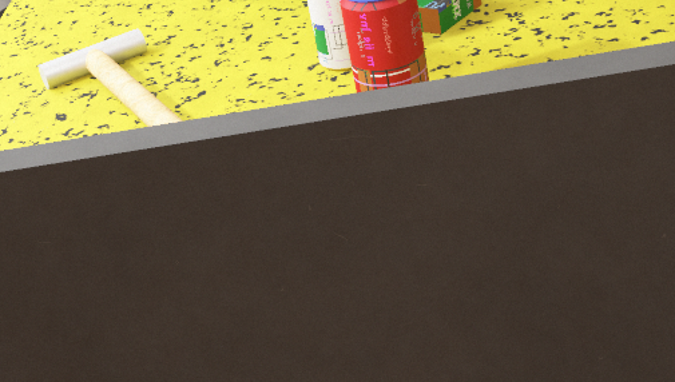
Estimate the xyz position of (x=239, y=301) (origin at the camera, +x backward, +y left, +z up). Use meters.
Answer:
(-0.525, 0.043, -0.048)

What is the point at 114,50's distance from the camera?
1.230 meters

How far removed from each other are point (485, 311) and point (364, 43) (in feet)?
1.560

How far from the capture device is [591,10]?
1.151 metres

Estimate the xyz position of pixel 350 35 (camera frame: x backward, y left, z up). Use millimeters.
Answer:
(-977, -11, 126)

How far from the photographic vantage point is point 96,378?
1.796 ft

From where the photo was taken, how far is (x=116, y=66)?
118.0 centimetres

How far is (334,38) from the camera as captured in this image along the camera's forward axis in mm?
1112

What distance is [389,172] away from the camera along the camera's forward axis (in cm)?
49.2

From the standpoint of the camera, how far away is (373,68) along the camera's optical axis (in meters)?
0.979

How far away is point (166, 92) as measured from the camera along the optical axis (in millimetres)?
1163

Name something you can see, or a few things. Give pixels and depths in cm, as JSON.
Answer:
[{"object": "hammer", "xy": [111, 75], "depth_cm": 116.2}, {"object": "jar", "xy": [382, 26], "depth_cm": 95.7}]
